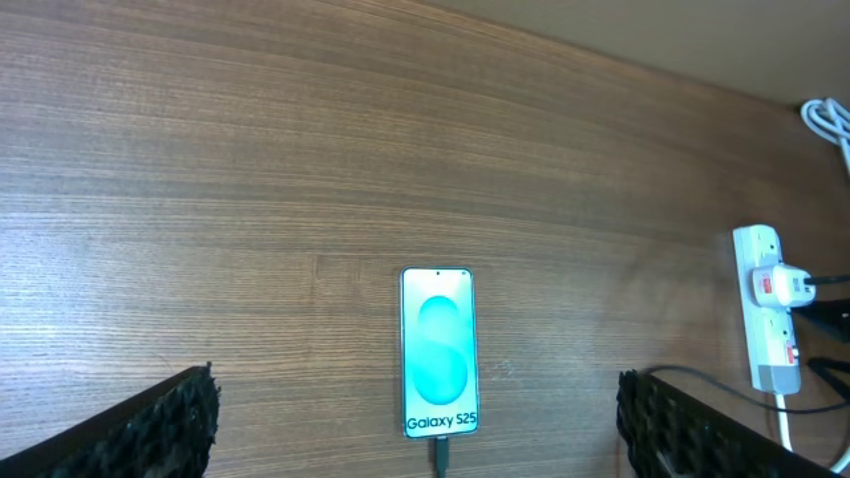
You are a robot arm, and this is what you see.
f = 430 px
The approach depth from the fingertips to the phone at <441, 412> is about 19.8 centimeters.
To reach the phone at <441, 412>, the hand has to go right.
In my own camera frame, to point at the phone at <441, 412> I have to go down.
